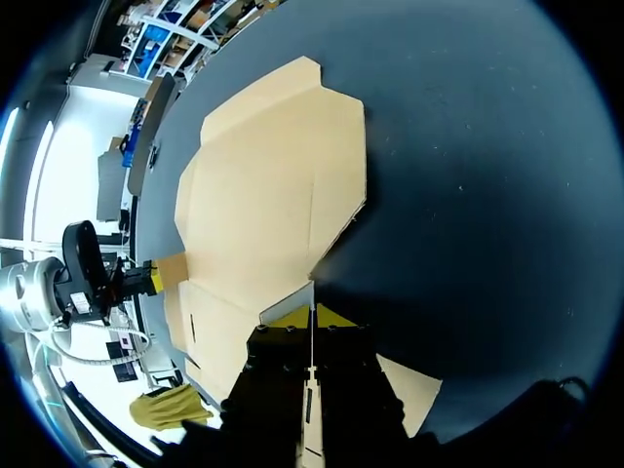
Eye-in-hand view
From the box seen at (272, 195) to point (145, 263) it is 20.5cm.
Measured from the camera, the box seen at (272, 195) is 14.2cm away.
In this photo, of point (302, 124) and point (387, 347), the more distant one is point (302, 124).
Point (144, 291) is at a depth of 17.5cm.
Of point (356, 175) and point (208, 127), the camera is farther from point (208, 127).
